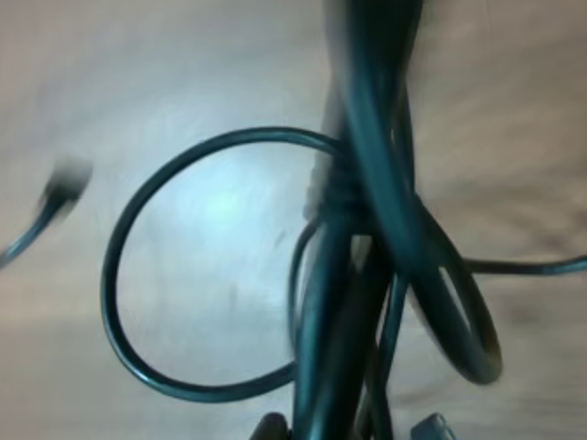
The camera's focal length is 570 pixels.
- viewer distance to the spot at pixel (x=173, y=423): 38.1cm.
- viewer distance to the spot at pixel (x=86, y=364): 42.5cm.
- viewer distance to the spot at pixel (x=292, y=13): 35.3cm.
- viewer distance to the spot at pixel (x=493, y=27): 29.1cm.
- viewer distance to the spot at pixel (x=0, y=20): 50.4cm.
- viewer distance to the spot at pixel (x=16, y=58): 48.9cm.
